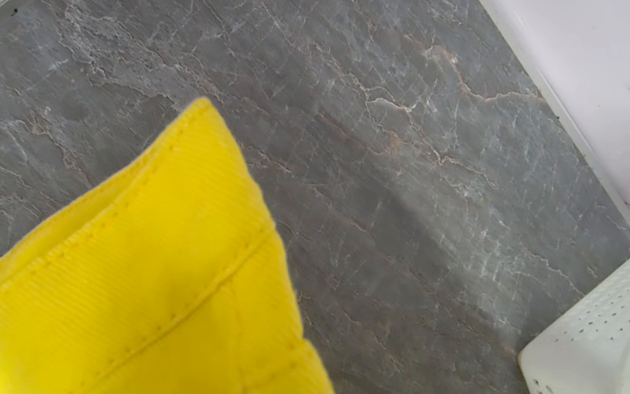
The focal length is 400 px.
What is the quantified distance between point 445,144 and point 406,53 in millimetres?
76

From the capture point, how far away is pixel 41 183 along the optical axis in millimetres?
214

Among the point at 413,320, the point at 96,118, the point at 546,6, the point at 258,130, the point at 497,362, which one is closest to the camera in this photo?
the point at 96,118

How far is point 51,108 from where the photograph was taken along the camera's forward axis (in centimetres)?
22.1

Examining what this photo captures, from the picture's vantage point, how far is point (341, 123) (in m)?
0.308

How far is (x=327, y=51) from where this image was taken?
309 millimetres

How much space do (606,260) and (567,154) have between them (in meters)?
0.105

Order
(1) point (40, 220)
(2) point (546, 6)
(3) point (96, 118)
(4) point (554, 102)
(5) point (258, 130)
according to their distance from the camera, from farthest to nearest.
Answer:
(4) point (554, 102) → (2) point (546, 6) → (5) point (258, 130) → (3) point (96, 118) → (1) point (40, 220)

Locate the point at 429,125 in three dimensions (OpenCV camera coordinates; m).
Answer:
(0.090, -0.053, 0.345)

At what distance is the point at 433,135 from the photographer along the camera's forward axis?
345 millimetres

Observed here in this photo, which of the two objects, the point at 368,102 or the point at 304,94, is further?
the point at 368,102

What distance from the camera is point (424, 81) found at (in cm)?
34.7

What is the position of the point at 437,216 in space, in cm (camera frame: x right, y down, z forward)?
(9.6, 1.6, 33.8)

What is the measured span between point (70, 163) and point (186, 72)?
0.294 feet

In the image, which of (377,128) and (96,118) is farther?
(377,128)

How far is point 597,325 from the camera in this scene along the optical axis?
1.061 feet

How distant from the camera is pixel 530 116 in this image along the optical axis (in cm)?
39.8

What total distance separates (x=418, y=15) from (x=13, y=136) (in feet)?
1.005

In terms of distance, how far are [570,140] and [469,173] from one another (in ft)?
0.433

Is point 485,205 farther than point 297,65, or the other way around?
point 485,205

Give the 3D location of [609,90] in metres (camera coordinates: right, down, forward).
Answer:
(0.262, -0.087, 0.405)

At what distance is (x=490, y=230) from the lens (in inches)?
14.23

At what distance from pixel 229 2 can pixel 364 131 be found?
0.421ft
